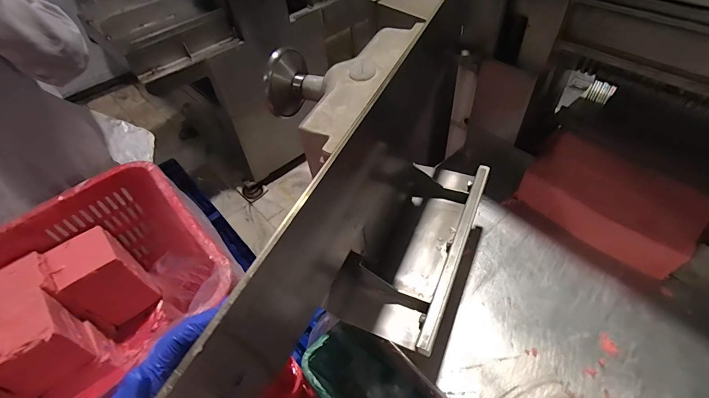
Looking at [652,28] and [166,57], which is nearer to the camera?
[652,28]

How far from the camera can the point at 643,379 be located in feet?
1.781

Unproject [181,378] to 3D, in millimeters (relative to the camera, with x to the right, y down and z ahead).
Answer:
(-105, 109, 214)

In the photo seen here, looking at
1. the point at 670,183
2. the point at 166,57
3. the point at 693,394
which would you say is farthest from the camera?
the point at 166,57

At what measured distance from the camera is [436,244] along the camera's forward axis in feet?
1.972

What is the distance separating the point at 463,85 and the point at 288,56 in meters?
0.456

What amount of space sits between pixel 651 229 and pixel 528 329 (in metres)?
0.298

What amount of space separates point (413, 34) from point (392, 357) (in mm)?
864

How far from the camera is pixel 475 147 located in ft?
2.653

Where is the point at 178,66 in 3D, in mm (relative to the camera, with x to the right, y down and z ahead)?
(-697, -526, 1392)

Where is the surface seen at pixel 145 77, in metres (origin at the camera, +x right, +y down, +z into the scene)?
(-0.788, -0.457, 1.327)

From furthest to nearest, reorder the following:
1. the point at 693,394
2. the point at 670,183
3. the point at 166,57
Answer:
1. the point at 166,57
2. the point at 670,183
3. the point at 693,394

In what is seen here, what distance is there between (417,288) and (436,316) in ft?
0.203

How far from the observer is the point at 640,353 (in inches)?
22.27

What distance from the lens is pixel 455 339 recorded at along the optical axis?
1.965 feet

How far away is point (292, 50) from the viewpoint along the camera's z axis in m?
0.459

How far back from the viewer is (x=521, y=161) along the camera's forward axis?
30.40 inches

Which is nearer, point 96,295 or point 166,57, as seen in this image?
point 96,295

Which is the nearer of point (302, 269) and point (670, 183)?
point (302, 269)

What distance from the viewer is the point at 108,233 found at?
0.635 meters

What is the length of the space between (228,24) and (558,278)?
1.473m

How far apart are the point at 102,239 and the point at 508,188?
808 mm

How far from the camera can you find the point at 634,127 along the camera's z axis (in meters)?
0.717
